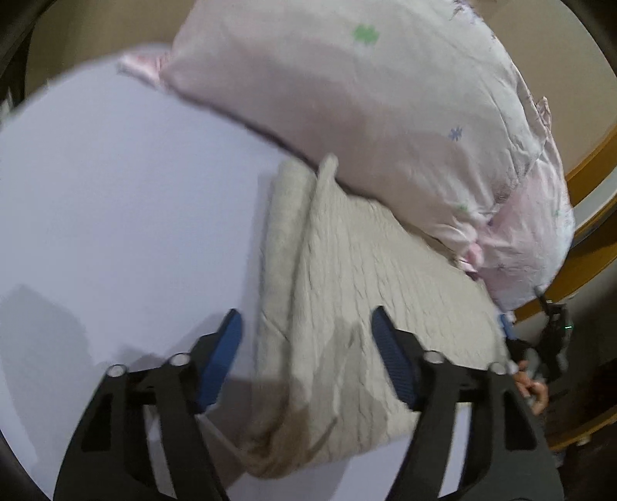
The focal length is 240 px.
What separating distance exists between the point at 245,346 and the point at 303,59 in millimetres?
208

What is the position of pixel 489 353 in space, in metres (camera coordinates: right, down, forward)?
(0.306, 0.170, 0.283)

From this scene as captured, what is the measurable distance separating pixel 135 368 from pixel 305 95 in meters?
0.216

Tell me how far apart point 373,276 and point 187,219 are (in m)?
0.141

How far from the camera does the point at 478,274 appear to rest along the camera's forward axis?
1.276 feet

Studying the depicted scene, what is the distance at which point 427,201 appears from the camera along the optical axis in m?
0.240

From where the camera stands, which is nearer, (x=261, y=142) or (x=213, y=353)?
(x=213, y=353)

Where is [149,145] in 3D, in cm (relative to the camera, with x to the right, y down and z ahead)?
(-10.5, -7.1, 12.3)

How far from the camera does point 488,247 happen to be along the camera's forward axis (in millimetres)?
354

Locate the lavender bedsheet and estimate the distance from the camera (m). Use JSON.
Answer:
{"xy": [116, 200], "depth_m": 0.094}

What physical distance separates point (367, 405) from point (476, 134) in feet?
0.887

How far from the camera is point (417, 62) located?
0.143m

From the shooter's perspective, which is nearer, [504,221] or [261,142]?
[261,142]

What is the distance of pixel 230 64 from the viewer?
0.152 metres

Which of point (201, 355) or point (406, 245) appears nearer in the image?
point (201, 355)

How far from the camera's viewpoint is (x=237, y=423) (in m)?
0.082

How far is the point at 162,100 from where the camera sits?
0.495 ft

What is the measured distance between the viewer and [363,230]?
0.686ft
